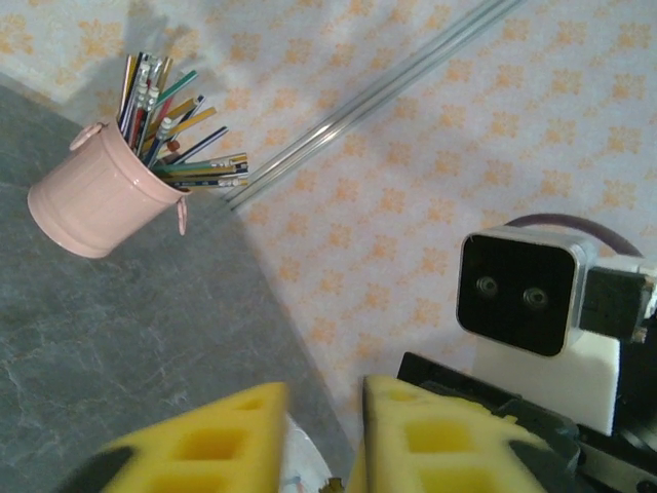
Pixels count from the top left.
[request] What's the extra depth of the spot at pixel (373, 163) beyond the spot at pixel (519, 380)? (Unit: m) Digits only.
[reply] 0.631
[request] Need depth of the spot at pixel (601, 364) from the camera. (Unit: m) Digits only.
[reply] 0.147
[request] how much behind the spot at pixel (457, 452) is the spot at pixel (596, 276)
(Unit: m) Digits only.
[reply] 0.071
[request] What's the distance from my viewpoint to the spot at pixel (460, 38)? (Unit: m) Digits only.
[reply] 0.765
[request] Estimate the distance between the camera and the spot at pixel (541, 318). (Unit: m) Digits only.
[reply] 0.145
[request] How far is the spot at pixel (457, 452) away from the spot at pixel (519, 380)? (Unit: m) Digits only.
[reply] 0.122
